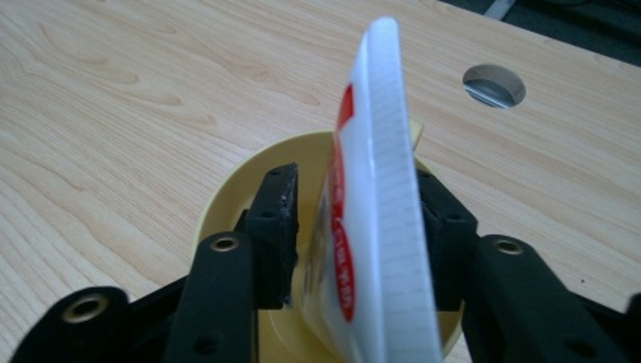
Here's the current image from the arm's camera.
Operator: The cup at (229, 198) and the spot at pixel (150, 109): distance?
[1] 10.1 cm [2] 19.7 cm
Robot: 2
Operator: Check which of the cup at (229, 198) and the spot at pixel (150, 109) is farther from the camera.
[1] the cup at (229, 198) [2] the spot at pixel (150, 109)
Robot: 2
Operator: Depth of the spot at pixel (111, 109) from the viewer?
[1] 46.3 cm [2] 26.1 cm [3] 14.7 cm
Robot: 2
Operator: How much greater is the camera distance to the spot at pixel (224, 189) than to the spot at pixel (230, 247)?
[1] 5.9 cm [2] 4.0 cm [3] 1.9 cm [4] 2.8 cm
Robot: 2
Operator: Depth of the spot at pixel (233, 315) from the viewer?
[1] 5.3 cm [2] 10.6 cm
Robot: 1
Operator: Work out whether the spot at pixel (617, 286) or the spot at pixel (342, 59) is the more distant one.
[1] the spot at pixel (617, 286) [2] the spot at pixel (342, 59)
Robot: 2
